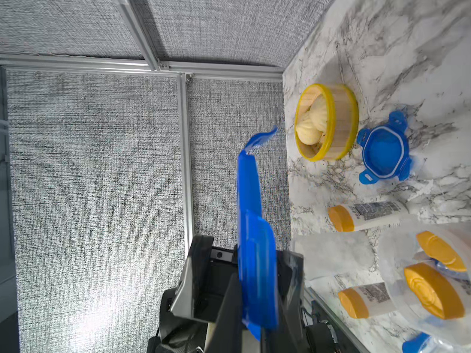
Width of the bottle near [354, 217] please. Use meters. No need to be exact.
0.04 meters wide.
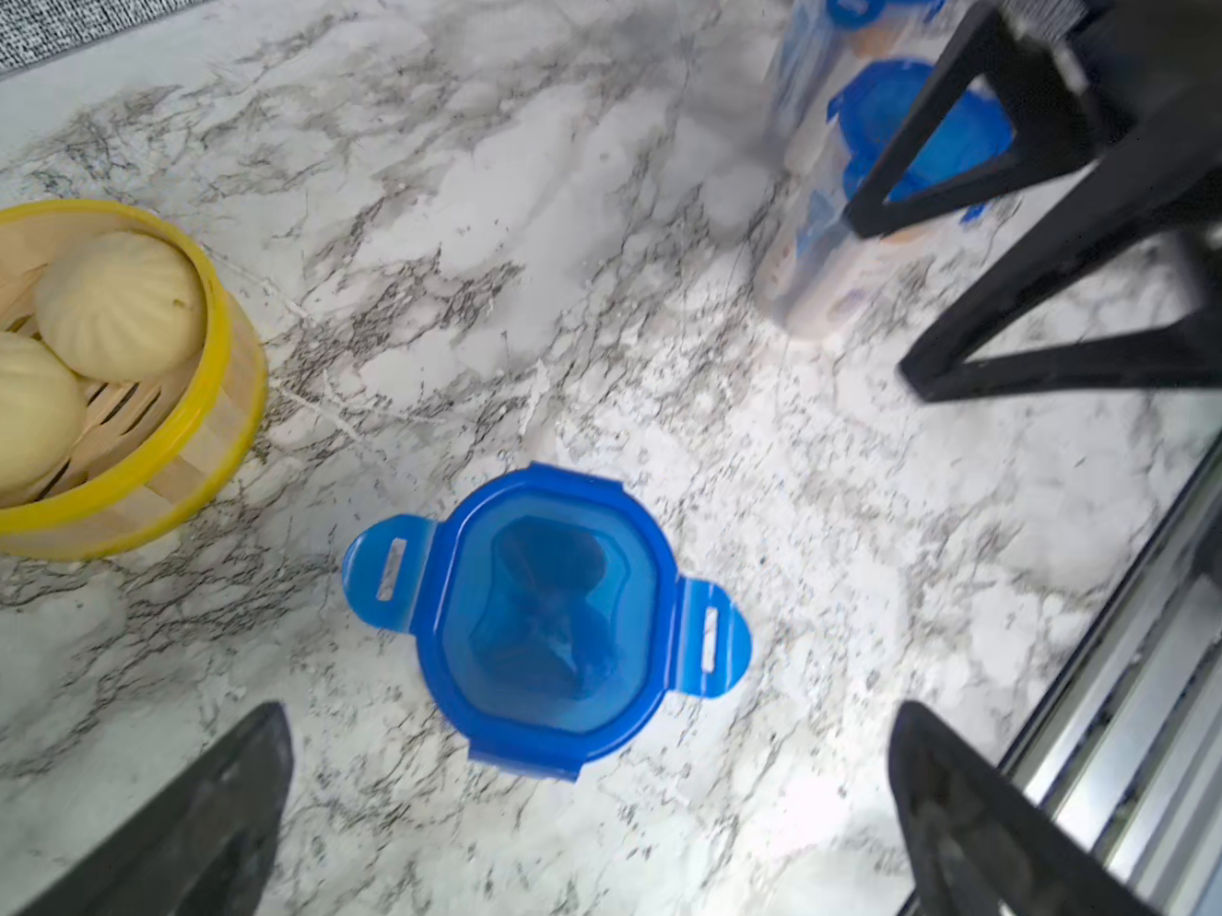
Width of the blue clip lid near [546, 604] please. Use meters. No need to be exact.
0.08 meters wide.
